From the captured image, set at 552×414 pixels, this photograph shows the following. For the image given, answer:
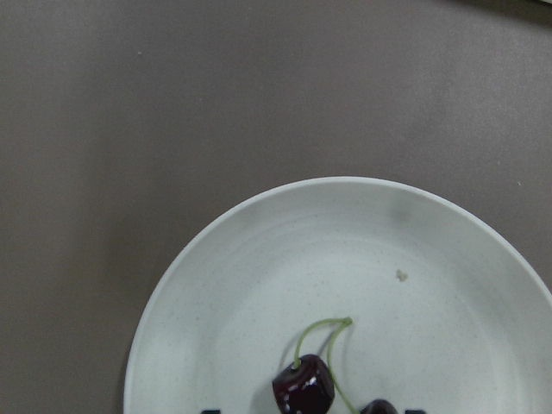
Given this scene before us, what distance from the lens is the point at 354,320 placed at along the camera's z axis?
20.0 centimetres

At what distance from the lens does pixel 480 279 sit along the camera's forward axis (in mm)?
189

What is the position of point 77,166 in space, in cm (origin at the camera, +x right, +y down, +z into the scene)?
(-11.4, -2.2, 22.8)

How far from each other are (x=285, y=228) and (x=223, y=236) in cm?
3.1

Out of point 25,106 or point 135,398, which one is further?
point 25,106

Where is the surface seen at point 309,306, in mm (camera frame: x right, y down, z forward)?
(16, 51, 202)

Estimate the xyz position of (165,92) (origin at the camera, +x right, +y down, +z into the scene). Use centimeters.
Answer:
(-6.5, -6.6, 23.2)

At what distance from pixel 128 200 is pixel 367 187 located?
131 mm

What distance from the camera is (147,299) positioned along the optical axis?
21.3 cm

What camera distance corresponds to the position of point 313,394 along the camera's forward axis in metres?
0.177

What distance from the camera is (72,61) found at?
0.240m

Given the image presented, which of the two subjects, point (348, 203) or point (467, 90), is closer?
point (348, 203)

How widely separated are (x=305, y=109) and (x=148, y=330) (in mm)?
141

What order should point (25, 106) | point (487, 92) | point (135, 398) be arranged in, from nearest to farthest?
point (135, 398) < point (487, 92) < point (25, 106)

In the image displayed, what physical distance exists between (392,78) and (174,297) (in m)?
0.164

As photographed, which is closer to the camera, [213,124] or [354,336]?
[354,336]

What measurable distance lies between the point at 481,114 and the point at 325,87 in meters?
0.086

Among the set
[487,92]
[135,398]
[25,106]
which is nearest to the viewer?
[135,398]

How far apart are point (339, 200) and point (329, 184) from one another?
11mm

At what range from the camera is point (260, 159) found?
0.725 ft

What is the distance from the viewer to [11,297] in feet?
0.715

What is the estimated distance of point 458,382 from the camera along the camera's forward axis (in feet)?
0.623

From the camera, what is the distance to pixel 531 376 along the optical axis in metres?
0.181
